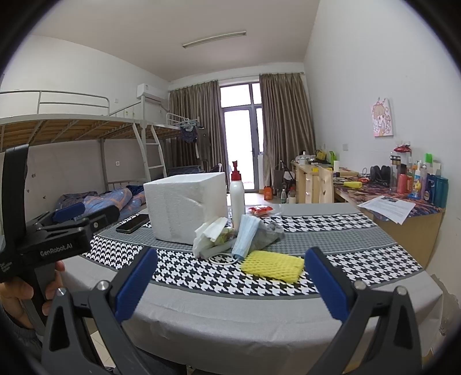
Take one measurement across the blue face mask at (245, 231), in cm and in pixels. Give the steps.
Physical span ≈ 8.9 cm
Edge pixels: (235, 256), (252, 216)
Apparent span = √((252 − 235)² + (256 − 216)²) = 43 px
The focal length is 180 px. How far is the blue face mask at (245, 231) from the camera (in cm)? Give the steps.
Distance from the camera = focal length × physical span / apparent span = 180 × 8.9 / 43 = 37.3 cm
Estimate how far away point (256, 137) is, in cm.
372.0
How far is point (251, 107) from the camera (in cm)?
358.0
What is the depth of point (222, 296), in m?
0.244
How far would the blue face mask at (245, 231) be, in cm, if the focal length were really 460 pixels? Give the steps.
Distance from the camera = focal length × physical span / apparent span = 460 × 8.9 / 43 = 95.2 cm
